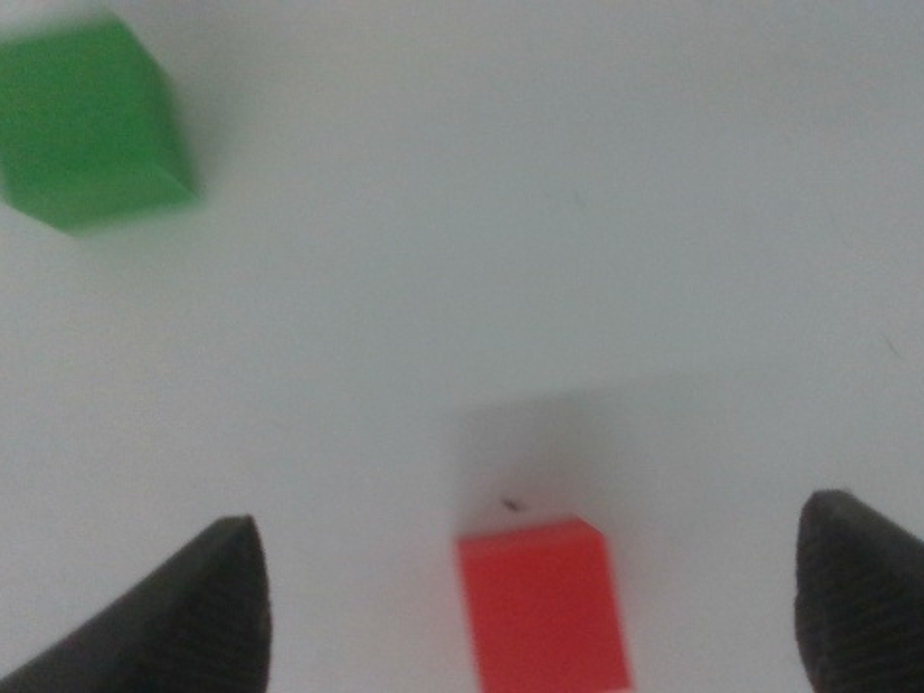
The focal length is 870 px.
<question>Supposing the image were spun a quarter turn four times, would the green cube at (79,124) lie to the left or right of the red cube at (545,607)?</question>
<answer>Left.</answer>
<question>Would you agree or disagree with calling it a mistake to say the green cube at (79,124) is right of the gripper from the camera's view?</question>
<answer>Agree.</answer>
<question>Using top-left origin pixel coordinates, which of the red cube at (545,607) or the green cube at (79,124) has the minimum vertical coordinate?</question>
<answer>The green cube.</answer>
<question>Which has less clearance from the photo's top edge, the red cube at (545,607) or the green cube at (79,124)?</question>
<answer>The green cube.</answer>
